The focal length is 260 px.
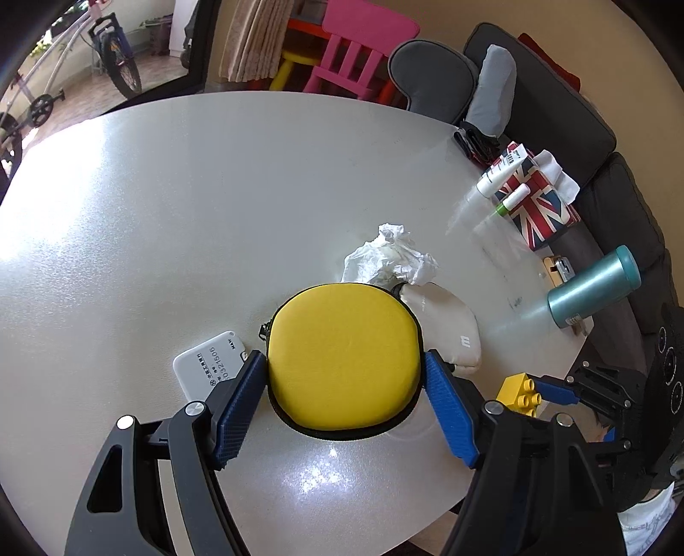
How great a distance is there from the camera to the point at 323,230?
8.55 inches

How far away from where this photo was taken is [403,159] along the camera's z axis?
1.047ft

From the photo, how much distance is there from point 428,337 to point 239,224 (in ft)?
0.536

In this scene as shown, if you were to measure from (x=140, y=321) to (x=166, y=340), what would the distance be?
0.024 metres

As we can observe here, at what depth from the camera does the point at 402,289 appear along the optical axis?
19.2 cm

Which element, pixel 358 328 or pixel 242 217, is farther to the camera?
pixel 242 217

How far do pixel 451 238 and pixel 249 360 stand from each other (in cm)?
25.3

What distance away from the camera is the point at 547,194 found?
0.302 metres

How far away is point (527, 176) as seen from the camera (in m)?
0.323

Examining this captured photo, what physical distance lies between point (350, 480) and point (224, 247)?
7.33 inches

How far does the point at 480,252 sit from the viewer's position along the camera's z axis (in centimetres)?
28.9

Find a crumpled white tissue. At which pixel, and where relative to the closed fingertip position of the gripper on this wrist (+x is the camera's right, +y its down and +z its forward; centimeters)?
(391,257), offset (3.4, -5.9, 5.9)

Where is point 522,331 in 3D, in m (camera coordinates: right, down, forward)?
(0.211, 0.050, 0.261)

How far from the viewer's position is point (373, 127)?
337 millimetres

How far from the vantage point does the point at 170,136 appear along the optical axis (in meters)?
0.205

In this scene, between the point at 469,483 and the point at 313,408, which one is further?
the point at 469,483

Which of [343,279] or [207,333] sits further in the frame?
[343,279]

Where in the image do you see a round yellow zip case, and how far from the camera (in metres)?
(342, 362), 0.109 metres

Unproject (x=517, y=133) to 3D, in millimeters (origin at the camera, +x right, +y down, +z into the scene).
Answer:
(705, -643, 770)

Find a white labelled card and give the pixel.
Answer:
[205,368]
